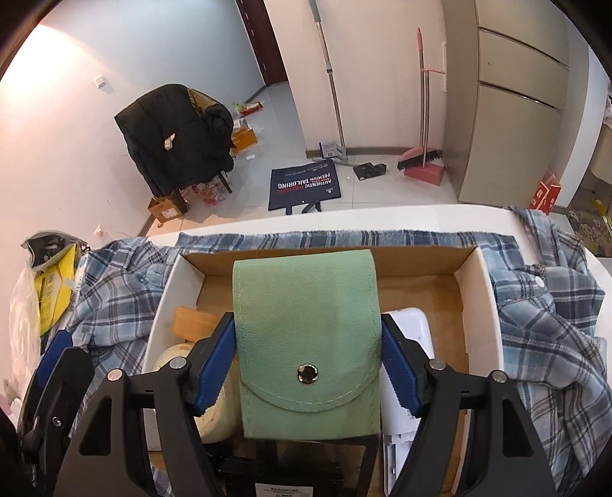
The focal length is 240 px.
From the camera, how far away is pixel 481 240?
177 millimetres

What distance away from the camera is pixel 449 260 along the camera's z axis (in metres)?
0.147

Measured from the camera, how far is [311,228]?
23.2cm

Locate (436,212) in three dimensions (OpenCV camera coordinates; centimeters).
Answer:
(13.6, -4.4, 21.3)

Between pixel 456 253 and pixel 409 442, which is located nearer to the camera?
pixel 409 442

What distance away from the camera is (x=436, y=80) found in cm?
88.3

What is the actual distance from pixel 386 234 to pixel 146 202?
1.971 meters

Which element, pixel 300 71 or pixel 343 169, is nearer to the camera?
pixel 300 71

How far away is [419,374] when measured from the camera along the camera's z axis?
67 millimetres

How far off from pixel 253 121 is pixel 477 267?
2.792 metres

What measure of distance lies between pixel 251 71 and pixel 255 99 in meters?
0.585

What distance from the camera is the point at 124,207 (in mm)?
1352

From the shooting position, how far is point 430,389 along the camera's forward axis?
0.062 meters

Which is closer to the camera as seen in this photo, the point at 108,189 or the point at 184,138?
the point at 184,138

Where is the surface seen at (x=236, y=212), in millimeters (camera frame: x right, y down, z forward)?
(-431, -270, 1434)

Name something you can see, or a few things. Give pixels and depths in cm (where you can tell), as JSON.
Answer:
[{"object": "white case", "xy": [411, 336]}, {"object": "table", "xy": [420, 214], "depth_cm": 21.5}, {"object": "green pouch", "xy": [306, 328], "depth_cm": 10.2}, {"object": "box", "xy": [474, 290], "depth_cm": 12.9}, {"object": "cloth", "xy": [544, 306]}]

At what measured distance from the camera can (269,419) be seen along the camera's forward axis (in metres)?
0.094

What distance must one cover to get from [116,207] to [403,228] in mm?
1849
